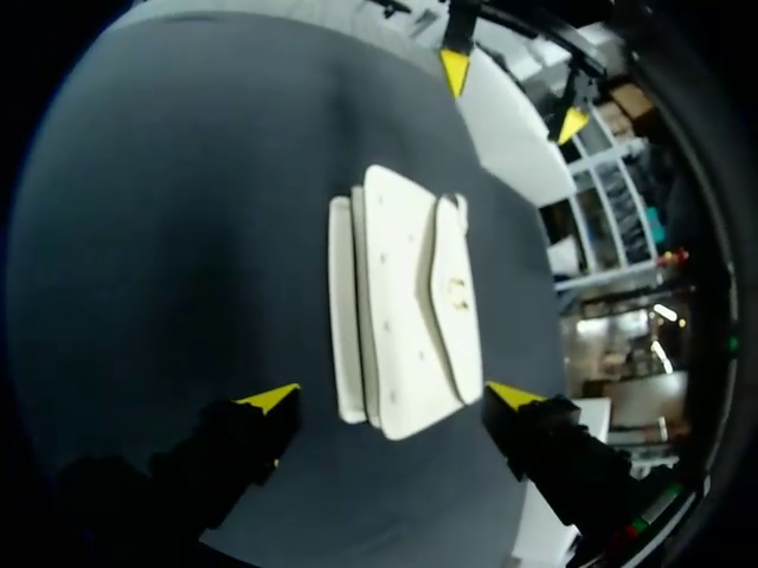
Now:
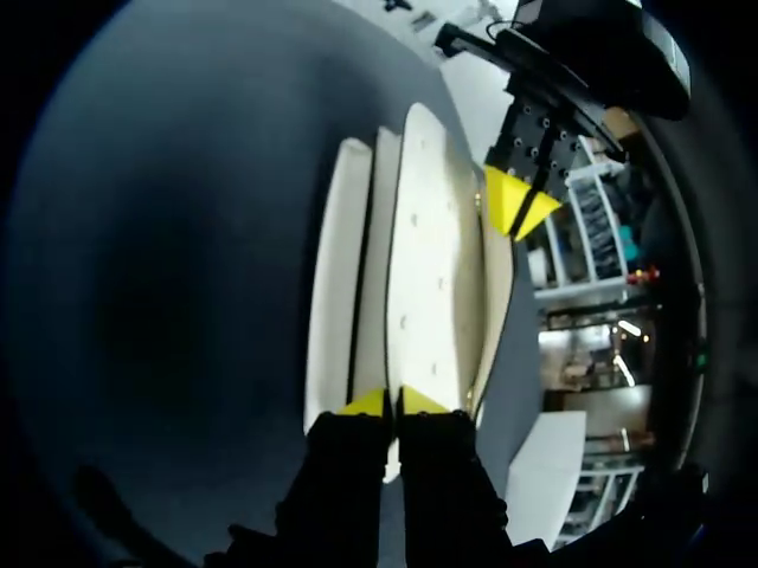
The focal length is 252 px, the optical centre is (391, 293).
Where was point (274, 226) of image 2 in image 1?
[312, 260]
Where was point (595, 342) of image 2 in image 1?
[633, 329]
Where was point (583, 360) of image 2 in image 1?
[621, 348]
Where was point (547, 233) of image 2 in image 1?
[575, 221]
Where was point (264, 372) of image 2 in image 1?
[312, 361]
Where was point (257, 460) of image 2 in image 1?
[306, 424]
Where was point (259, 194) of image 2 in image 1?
[299, 238]
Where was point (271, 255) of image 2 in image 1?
[313, 281]
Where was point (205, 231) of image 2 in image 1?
[264, 269]
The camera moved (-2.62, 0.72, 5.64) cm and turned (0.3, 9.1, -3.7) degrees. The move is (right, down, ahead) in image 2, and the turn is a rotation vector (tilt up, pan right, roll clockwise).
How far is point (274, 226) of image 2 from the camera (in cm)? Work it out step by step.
Match in image 1: (312, 260)
Lens distortion: too large to triangulate
Estimated depth: about 13.0 cm
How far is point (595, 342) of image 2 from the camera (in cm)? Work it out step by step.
Match in image 1: (633, 329)
Lens distortion: too large to triangulate
Estimated depth: about 283.1 cm
